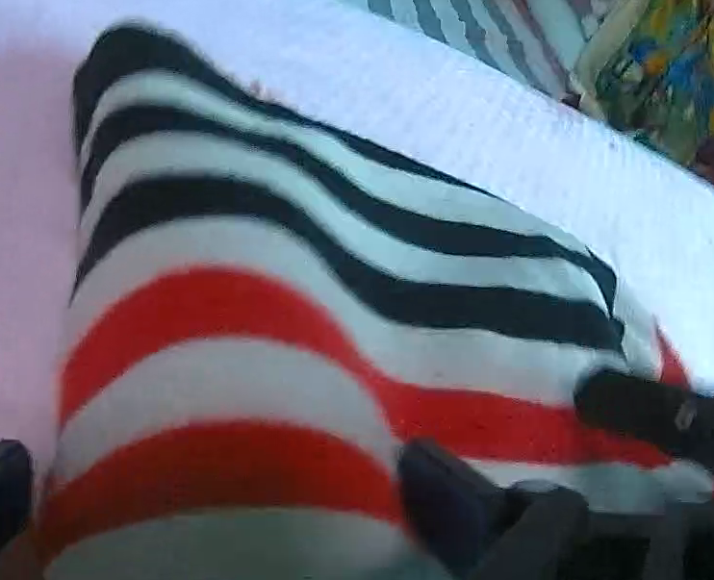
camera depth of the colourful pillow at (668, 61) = 125.6 centimeters
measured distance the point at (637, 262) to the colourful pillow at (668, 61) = 107.5 centimeters
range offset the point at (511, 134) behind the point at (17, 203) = 20.8 centimeters
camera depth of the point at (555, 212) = 36.6 centimeters
